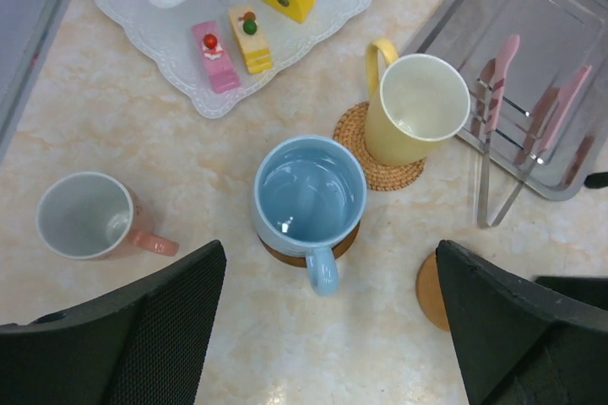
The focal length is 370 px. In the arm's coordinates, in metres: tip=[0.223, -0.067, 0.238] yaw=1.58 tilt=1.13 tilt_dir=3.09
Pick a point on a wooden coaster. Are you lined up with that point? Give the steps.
Wooden coaster: at (428, 291)
Spot straight below the gripper: (299, 279)
Error right in the picture ≈ 0.133 m
Error up in the picture ≈ -0.010 m
Picture right, in the arm's axes = (cos(yaw), sin(yaw)) = (cos(1.58), sin(1.58)) = (-0.009, 1.000)
Picture up, in the arm's axes = (-sin(yaw), cos(yaw)) = (-1.000, -0.009)
Move = error right × picture right + error up × picture up = 0.133 × (-0.009, 1.000) + (-0.010) × (-1.000, -0.009) = (0.009, 0.133) m
Target = tip + move = (0.223, -0.067) + (0.009, 0.133) = (0.232, 0.066) m
Distance to move = √(0.009² + 0.133²) = 0.133 m
Lined up (within 0.02 m)? 0.133 ≥ 0.02, so no
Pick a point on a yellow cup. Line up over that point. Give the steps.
Yellow cup: at (418, 110)
Spot straight below the gripper: (299, 279)
Error right in the picture ≈ 0.117 m
Error up in the picture ≈ 0.173 m
Picture right, in the arm's axes = (cos(yaw), sin(yaw)) = (cos(1.58), sin(1.58)) = (-0.009, 1.000)
Picture up, in the arm's axes = (-sin(yaw), cos(yaw)) = (-1.000, -0.009)
Move = error right × picture right + error up × picture up = 0.117 × (-0.009, 1.000) + 0.173 × (-1.000, -0.009) = (-0.174, 0.115) m
Target = tip + move = (0.223, -0.067) + (-0.174, 0.115) = (0.049, 0.048) m
Distance to move = √((-0.174)² + 0.115²) = 0.209 m
Lined up to begin with (within 0.02 m)? 0.209 ≥ 0.02, so no
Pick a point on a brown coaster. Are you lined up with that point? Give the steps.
Brown coaster: at (388, 177)
Spot straight below the gripper: (299, 279)
Error right in the picture ≈ 0.093 m
Error up in the picture ≈ 0.110 m
Picture right, in the arm's axes = (cos(yaw), sin(yaw)) = (cos(1.58), sin(1.58)) = (-0.009, 1.000)
Picture up, in the arm's axes = (-sin(yaw), cos(yaw)) = (-1.000, -0.009)
Move = error right × picture right + error up × picture up = 0.093 × (-0.009, 1.000) + 0.110 × (-1.000, -0.009) = (-0.111, 0.092) m
Target = tip + move = (0.223, -0.067) + (-0.111, 0.092) = (0.112, 0.025) m
Distance to move = √((-0.111)² + 0.092²) = 0.144 m
Lined up (within 0.02 m)? 0.144 ≥ 0.02, so no
